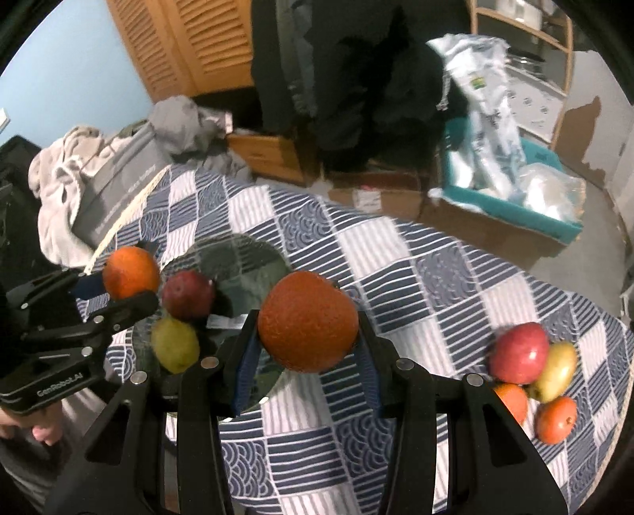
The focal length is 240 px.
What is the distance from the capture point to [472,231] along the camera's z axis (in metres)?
0.42

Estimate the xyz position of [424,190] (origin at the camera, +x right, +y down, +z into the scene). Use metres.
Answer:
(0.324, -0.179, 0.598)

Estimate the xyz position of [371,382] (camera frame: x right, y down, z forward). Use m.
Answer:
(0.024, 0.046, 0.078)

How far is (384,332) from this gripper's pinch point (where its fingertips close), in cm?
14.1

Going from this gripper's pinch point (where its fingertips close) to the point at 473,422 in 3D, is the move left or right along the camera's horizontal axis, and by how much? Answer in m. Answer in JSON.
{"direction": "right", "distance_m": 0.048}

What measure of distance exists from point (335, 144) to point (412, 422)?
54.6 cm

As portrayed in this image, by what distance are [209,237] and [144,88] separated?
1.05 metres

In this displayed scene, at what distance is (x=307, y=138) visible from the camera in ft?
2.49

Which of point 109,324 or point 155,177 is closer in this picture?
point 109,324

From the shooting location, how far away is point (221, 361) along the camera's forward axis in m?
0.08

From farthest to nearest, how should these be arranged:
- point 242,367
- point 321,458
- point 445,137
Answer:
point 445,137, point 321,458, point 242,367

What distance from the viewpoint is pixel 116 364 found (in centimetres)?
26.6

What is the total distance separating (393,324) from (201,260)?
29.4cm

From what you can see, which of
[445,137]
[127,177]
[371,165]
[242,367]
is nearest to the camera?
[242,367]

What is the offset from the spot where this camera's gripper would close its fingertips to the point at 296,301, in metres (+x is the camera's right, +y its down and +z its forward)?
(-0.005, -0.019, -0.037)

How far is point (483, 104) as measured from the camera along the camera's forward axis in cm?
28.4

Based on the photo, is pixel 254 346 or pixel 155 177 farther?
pixel 155 177

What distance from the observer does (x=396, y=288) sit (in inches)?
10.28

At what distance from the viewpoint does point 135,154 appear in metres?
0.45

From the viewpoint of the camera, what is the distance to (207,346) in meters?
0.28

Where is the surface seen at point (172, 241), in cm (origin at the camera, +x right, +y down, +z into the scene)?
(-25.0, -2.8, 40.6)

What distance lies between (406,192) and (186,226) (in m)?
0.55

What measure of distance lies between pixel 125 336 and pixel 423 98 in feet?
2.33

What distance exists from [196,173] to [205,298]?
304 mm

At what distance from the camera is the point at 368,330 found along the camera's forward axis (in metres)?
0.10

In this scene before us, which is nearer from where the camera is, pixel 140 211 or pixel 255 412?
pixel 255 412

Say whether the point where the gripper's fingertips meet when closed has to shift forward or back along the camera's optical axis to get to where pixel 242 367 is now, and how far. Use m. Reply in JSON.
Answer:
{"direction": "back", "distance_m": 0.049}
